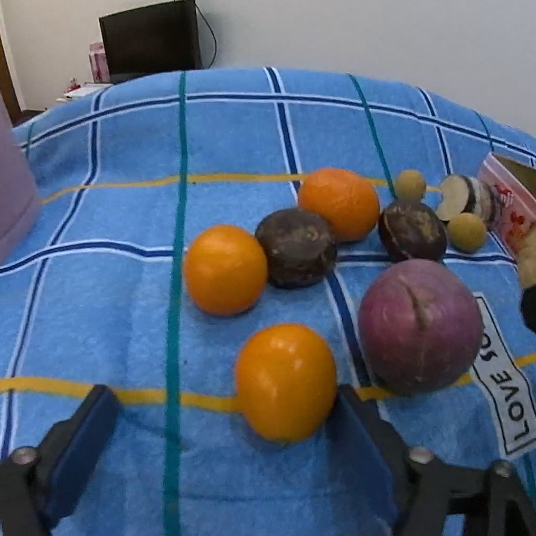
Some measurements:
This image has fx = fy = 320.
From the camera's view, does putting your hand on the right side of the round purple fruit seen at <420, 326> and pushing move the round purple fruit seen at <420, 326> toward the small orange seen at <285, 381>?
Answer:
yes
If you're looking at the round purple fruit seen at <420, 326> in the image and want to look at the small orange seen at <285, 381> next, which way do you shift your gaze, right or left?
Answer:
left
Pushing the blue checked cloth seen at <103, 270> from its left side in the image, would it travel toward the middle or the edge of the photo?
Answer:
the middle
